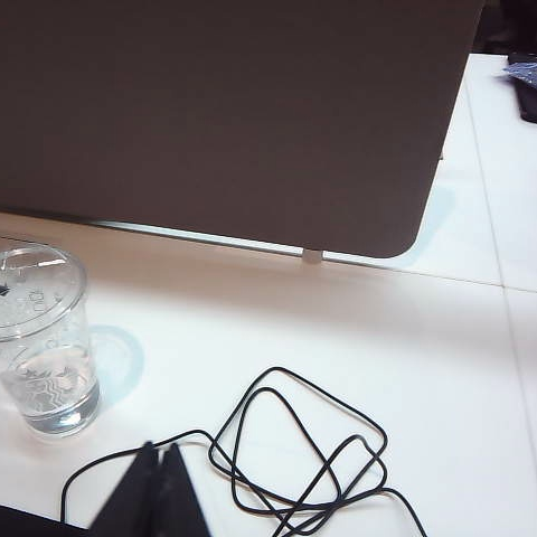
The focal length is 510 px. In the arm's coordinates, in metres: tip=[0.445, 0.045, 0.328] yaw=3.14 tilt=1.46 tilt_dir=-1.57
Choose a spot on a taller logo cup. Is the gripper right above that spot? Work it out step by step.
Taller logo cup: pixel (30, 335)
Spot straight below the gripper: below the image
Error right in the image ≈ -0.115 m
Error up in the image ≈ 0.180 m
Image right, in the arm's axes = (cos(yaw), sin(yaw)) = (cos(3.14), sin(3.14)) = (-1.000, 0.002)
Image up, in the arm's axes = (-sin(yaw), cos(yaw)) = (-0.002, -1.000)
Move = error right * image right + error up * image up = -0.115 * (-1.000, 0.002) + 0.180 * (-0.002, -1.000) = (0.115, -0.180) m
New position = tip + move = (0.445, 0.045) + (0.115, -0.180) = (0.560, -0.135) m
Length of the move = sqrt(0.115^2 + (-0.180)^2) = 0.214 m
Lined up (within 0.02 m)? 0.214 >= 0.02, so no
